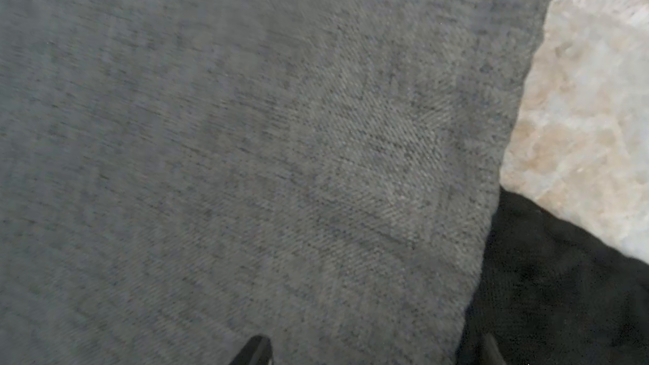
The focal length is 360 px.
Question: Should an alarm that triggers when the grey pouch at (x=233, y=99) is right of the gripper in the camera view stay silent?
Answer: yes

Question: Which horizontal direction in the camera image points from the grey pouch at (x=233, y=99) toward the black pouch at (x=647, y=347): left or right?
Answer: right

Question: Which way should the wrist camera pan, left or right, to push the black pouch at (x=647, y=347) out of the image soonest?
Answer: left

